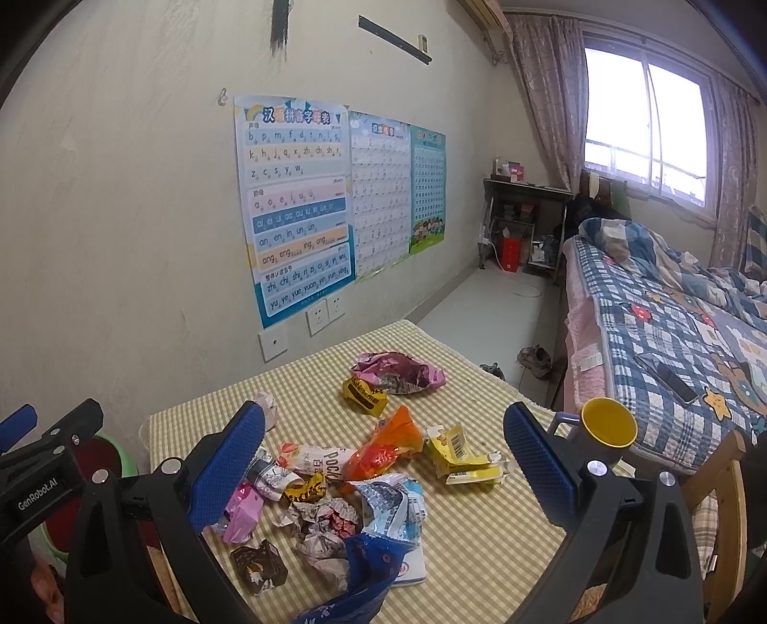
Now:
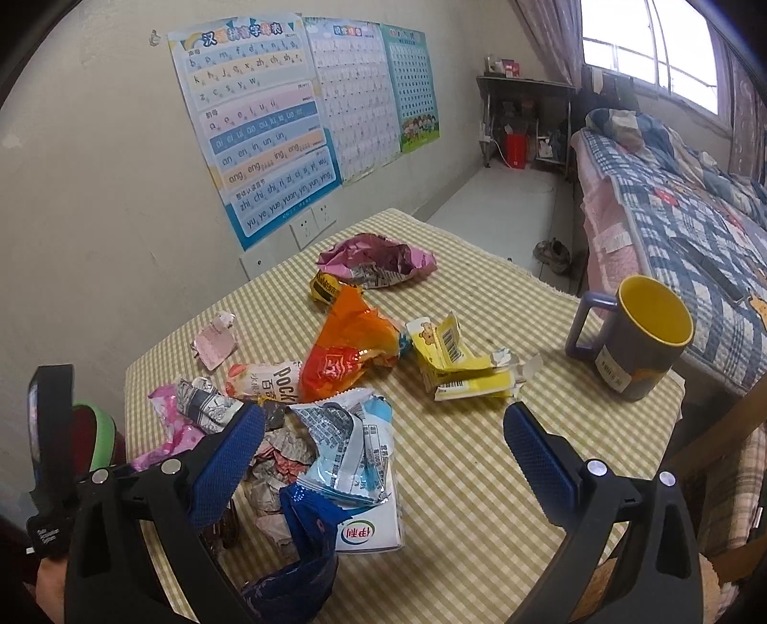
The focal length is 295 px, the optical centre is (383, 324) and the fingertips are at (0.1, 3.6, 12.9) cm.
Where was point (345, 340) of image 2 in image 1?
[391, 439]
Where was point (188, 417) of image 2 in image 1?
[247, 479]
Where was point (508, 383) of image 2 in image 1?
[498, 474]
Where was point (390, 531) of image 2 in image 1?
[419, 568]
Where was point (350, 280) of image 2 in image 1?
[376, 386]
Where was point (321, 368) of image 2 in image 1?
[373, 458]
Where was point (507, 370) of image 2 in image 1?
[497, 465]
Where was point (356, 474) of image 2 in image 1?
[400, 529]
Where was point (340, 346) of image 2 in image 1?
[387, 443]
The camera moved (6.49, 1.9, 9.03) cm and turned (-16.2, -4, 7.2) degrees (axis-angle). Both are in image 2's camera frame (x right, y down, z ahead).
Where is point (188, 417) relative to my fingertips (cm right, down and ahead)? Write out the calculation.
Same point in image 1: (247, 479)
Lens distortion: too large to triangulate
Estimated depth ≈ 21.5 cm
Right of the camera ≈ -17.7 cm
Down from the camera ≈ 8.4 cm
Offset = (right, down, depth) - fingertips = (-17.7, 8.4, 21.5) - (0.1, 3.6, 12.9) = (-17.8, 4.8, 8.6) cm
Would closing now pinch that exact spot? no
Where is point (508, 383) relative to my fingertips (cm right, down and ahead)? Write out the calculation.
Same point in image 1: (498, 474)
Lens distortion: too large to triangulate
Estimated depth ≈ 20.5 cm
Right of the camera ≈ 9.4 cm
Down from the camera ≈ 4.4 cm
Offset = (right, down, depth) - fingertips = (9.4, 4.4, 20.5) - (0.1, 3.6, 12.9) = (9.3, 0.8, 7.6) cm
Would closing now pinch that exact spot? no
